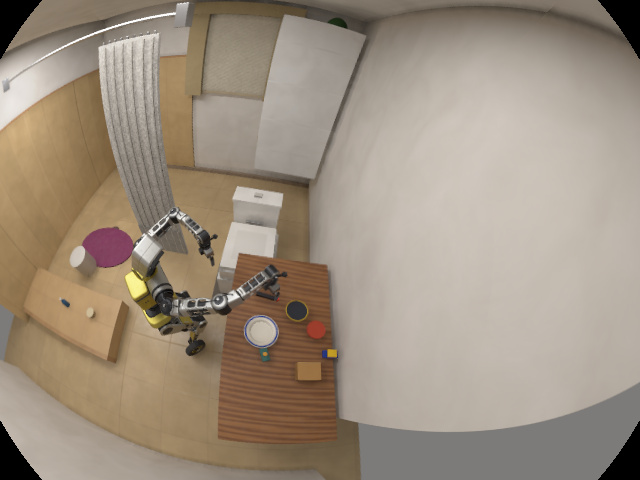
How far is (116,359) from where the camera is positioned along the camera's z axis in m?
1.26

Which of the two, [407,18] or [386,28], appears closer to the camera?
[407,18]

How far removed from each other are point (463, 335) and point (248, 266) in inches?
55.45

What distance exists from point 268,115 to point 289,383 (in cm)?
245.4

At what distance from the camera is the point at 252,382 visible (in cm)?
106.8

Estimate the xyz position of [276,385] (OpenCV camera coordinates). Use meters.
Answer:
(-0.257, 0.860, 1.097)

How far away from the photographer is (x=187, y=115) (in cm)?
239.0

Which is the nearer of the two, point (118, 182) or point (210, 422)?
point (210, 422)

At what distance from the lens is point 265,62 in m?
1.96

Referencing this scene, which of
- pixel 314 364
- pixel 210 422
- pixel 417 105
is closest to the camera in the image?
pixel 417 105

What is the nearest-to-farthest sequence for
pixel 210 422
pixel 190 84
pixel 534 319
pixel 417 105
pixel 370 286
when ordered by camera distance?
1. pixel 534 319
2. pixel 417 105
3. pixel 370 286
4. pixel 210 422
5. pixel 190 84

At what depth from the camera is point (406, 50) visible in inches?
34.82

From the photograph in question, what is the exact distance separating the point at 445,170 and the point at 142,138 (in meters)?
1.73

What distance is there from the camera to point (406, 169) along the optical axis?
0.89 m

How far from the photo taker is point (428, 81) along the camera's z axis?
72.4 centimetres

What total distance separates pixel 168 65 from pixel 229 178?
6.660ft

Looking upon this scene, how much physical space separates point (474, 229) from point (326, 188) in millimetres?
1904

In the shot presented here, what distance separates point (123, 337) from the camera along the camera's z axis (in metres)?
1.43

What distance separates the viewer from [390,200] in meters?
1.00

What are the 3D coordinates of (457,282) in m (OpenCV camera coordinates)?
(0.399, 0.123, 0.549)

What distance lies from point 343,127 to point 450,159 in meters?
1.62

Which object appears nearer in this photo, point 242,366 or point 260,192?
point 242,366

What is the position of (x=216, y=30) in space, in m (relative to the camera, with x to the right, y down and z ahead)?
(-1.191, -2.411, 1.522)
